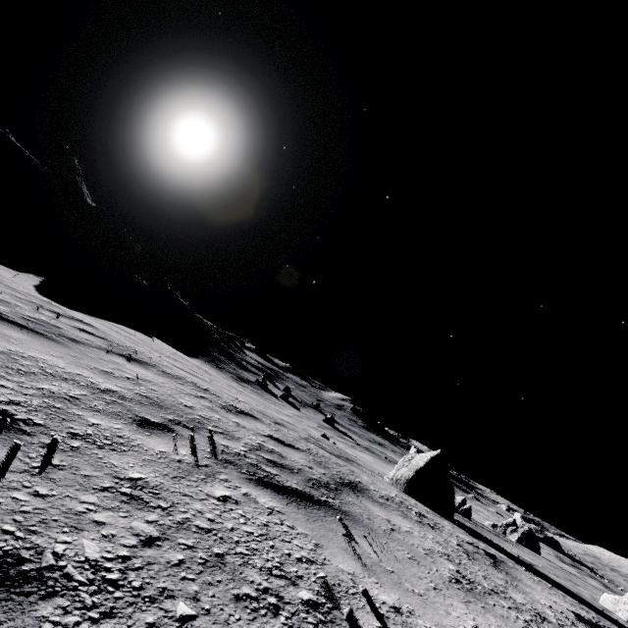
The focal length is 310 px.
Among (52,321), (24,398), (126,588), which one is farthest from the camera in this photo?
(52,321)

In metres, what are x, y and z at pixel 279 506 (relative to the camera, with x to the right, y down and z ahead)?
(-0.26, 1.44, 2.35)

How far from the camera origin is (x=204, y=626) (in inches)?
42.2

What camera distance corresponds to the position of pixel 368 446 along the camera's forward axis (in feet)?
120

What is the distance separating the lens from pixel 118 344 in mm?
5984

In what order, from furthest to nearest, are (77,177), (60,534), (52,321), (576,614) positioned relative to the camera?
(77,177), (52,321), (576,614), (60,534)

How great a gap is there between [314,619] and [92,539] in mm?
971

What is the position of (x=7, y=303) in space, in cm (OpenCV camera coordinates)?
(-483, -16, 494)

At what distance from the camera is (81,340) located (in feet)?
16.2

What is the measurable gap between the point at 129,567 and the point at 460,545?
434 cm

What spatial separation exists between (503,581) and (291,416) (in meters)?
25.0

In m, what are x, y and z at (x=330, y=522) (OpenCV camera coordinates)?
(0.13, 1.69, 2.54)

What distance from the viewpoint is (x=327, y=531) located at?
233 centimetres

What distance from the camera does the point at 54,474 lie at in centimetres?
147

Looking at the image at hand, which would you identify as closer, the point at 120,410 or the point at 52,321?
the point at 120,410

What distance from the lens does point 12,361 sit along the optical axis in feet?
8.53

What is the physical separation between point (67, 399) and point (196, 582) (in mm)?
1848

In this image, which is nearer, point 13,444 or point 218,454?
point 13,444

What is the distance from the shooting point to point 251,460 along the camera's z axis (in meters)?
3.16

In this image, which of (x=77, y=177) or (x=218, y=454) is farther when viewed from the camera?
(x=77, y=177)

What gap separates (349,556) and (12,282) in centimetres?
913

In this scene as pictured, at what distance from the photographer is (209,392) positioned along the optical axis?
5.78 metres

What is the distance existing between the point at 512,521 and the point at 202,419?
23.2m
